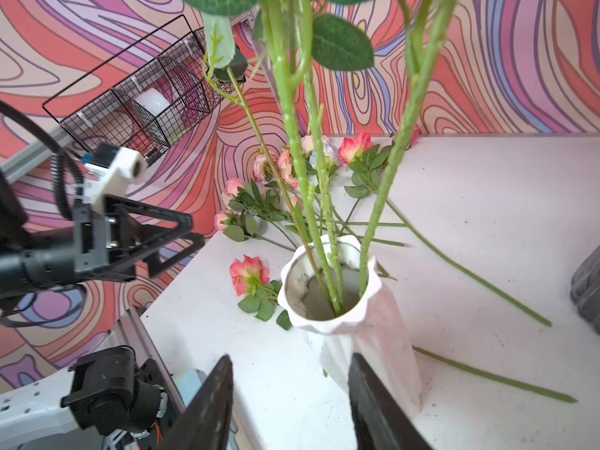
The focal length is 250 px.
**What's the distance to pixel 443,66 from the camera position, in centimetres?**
The depth is 53.5 cm.

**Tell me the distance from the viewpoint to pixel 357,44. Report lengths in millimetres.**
Estimated at 105 mm.

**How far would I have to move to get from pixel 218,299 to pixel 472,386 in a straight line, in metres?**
Around 0.447 m.

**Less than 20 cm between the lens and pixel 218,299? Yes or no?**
no

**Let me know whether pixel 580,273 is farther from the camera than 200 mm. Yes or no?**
yes

